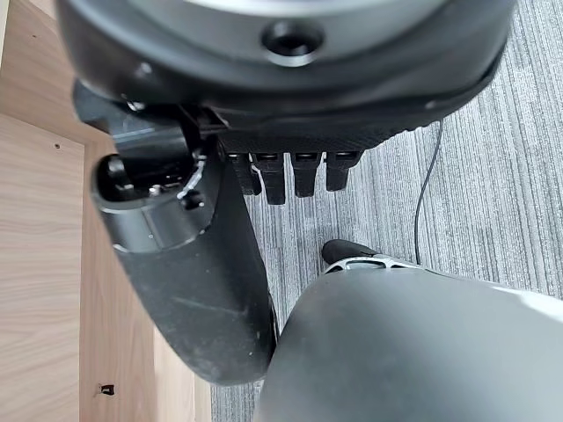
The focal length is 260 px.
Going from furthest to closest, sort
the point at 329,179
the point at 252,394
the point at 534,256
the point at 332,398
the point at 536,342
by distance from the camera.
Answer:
the point at 252,394, the point at 534,256, the point at 329,179, the point at 536,342, the point at 332,398

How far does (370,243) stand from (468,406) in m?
0.529

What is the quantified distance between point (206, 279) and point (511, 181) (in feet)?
2.130

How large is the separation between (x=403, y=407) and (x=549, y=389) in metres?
0.045

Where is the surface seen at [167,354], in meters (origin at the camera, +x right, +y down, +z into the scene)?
(-0.254, 0.302, 0.599)

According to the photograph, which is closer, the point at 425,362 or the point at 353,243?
the point at 425,362

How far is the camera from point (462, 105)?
0.196 feet

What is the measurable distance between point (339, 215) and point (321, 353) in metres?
0.533

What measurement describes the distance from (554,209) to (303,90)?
2.191 feet

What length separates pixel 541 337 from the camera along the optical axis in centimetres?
9.0

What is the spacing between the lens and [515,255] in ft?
1.634

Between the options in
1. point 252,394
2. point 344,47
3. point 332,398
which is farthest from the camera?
point 252,394

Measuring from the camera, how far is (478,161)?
53.1 centimetres

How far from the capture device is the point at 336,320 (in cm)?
9.2

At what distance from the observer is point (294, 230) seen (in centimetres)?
62.5

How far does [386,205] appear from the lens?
570 mm

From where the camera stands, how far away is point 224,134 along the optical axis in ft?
0.212

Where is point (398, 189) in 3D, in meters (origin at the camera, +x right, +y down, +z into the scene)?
(0.251, -0.066, 0.567)

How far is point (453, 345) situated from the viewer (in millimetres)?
81

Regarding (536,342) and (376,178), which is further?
(376,178)

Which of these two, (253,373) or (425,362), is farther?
(253,373)

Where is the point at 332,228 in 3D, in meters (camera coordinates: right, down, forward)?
(0.116, 0.018, 0.600)

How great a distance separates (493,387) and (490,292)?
5.3 centimetres
